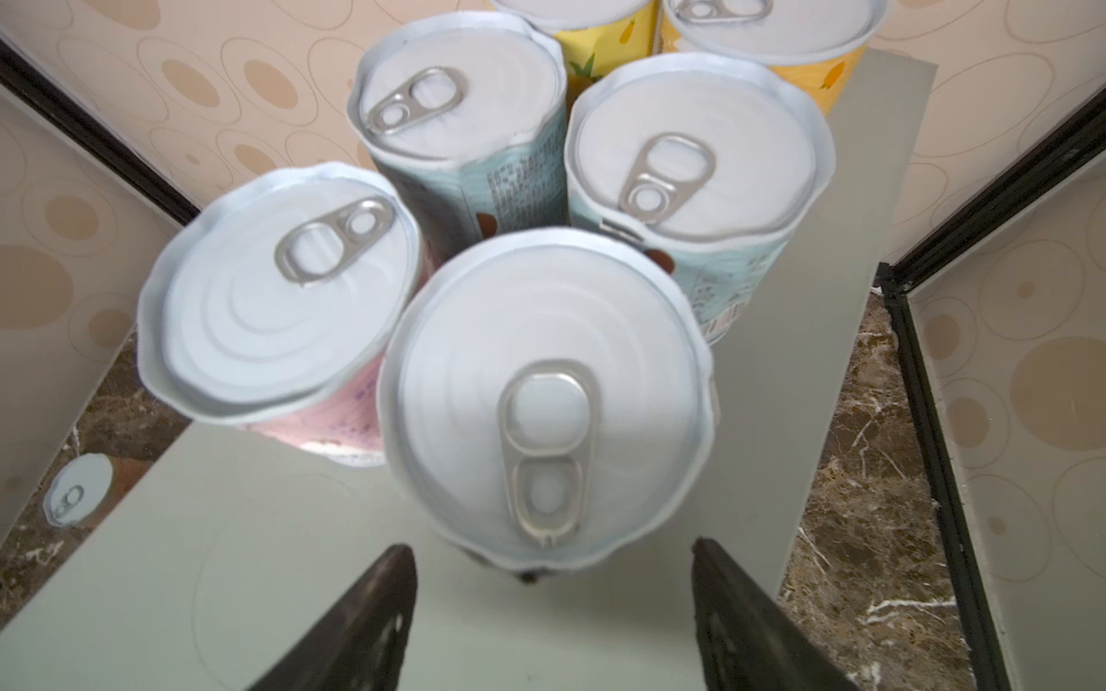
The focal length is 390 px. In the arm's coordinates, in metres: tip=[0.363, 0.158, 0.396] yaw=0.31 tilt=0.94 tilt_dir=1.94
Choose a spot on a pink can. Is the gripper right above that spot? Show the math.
Pink can: pixel (281, 292)
Going straight down, the gripper lands at: (548, 563)
Gap right in the picture ~ -0.068 m
Gap up in the picture ~ 0.060 m
Picture right, in the arm's axes = (cos(yaw), sin(yaw)) = (cos(0.31), sin(0.31)) = (0.952, 0.305)
Picture up, in the arm's axes = (-sin(yaw), cos(yaw)) = (-0.305, 0.952)
Move = gap right * picture right + gap up * picture up = -0.068 * (0.952, 0.305) + 0.060 * (-0.305, 0.952) = (-0.083, 0.036) m
New position = tip + move = (0.363, 0.158) + (-0.083, 0.036) = (0.280, 0.194) m
Length of the move = sqrt((-0.083)**2 + 0.036**2) = 0.090 m
Lined up (within 0.02 m)? 0.090 >= 0.02, so no
